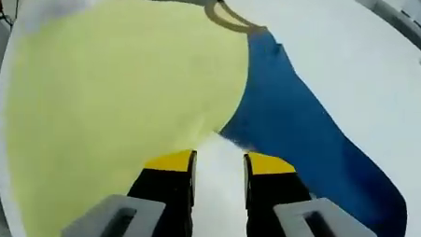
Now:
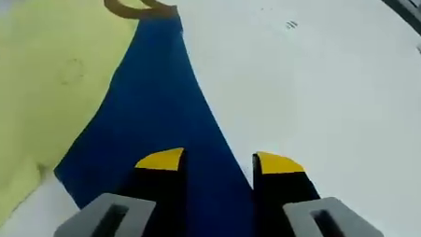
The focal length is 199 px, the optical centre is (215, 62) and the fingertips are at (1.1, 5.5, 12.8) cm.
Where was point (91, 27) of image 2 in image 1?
[208, 34]
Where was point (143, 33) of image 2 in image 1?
[253, 44]
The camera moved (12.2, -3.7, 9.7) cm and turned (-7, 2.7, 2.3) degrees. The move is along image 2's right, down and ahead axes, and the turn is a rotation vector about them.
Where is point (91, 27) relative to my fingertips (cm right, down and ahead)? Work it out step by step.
Same point in image 1: (208, 34)
Lens distortion: too large to triangulate
Depth by eye: about 20.4 cm
Right of the camera: about -15.0 cm
Down from the camera: about -4.2 cm
From the fingertips = (right, down, depth) - fingertips = (-15.0, -4.2, 20.4) - (1.1, 5.5, 12.8) = (-16.1, -9.7, 7.6) cm
Between the fingers? no
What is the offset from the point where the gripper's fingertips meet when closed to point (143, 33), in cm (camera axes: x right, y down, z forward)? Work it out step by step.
Same point in image 1: (253, 44)
Lens distortion: small
Corrected for the turn = (253, 44) rotated by (7, -2.7, -2.3) degrees = (243, 18)
Shift in x = 243 - 143 = 100 px
Pixels from centre = 243 - 215 = 28 px
Depth = (focal length * move right - pixels from centre * move ahead) / shift = (199 * 12.2 - 28 * 9.7) / 100 = (2427.8 - 271.6) / 100 = 2156.2 / 100 = 21.6 cm
Right of the camera: about -8.3 cm
Down from the camera: about -3.4 cm
From the fingertips = (right, down, depth) - fingertips = (-8.3, -3.4, 21.6) - (1.1, 5.5, 12.8) = (-9.4, -8.9, 8.8) cm
Between the fingers? no
